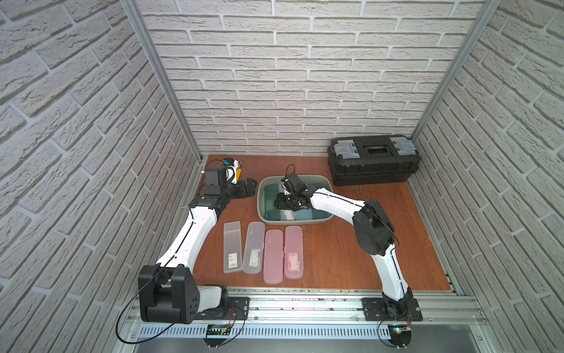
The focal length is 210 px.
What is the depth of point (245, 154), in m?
1.245
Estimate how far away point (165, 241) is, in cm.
96.3
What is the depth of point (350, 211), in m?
0.586
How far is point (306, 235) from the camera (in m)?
0.937
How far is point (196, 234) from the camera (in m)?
0.492
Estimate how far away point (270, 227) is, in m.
0.959
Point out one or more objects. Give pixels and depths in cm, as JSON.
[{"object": "clear rectangular pencil case", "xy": [232, 253], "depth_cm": 86.0}, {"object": "pink pencil case", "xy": [273, 267], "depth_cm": 84.1}, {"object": "black plastic toolbox", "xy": [356, 161], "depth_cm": 98.6}, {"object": "clear rounded pencil case", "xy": [254, 262], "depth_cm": 84.5}]
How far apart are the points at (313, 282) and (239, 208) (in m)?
0.470
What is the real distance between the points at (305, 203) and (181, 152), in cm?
74.6
